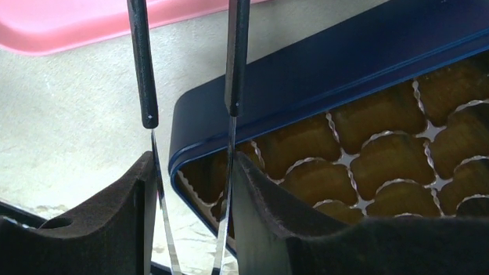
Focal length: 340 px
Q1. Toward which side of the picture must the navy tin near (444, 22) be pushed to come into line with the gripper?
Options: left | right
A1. left

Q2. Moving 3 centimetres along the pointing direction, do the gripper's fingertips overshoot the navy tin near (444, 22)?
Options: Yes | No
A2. No

